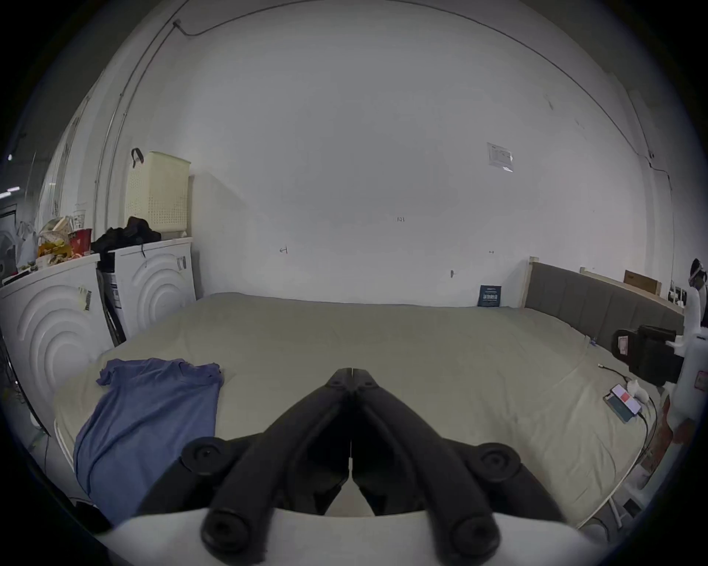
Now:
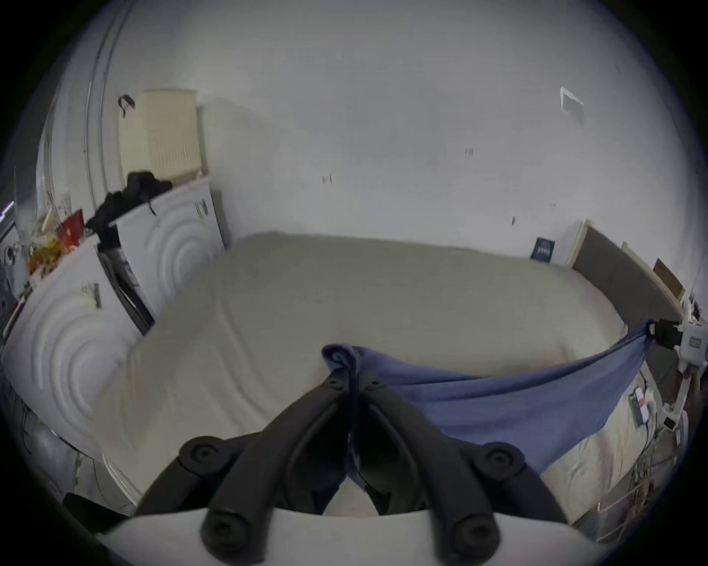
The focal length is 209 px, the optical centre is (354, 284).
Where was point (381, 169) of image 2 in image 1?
[326, 240]
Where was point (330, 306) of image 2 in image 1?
[266, 342]
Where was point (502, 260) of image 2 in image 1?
[442, 310]
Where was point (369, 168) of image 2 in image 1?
[317, 239]
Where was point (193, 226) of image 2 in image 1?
[173, 275]
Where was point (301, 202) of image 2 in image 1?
[262, 268]
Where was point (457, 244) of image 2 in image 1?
[399, 302]
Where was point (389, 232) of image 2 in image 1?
[336, 295]
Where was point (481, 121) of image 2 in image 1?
[410, 190]
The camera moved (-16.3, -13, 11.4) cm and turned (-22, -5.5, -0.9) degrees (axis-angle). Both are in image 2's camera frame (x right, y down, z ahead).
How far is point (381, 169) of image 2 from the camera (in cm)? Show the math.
In image 1: (326, 240)
Lens distortion: too large to triangulate
Estimated depth ≈ 83.6 cm
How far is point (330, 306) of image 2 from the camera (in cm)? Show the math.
In image 1: (266, 342)
Lens distortion: too large to triangulate
Estimated depth ≈ 57.9 cm
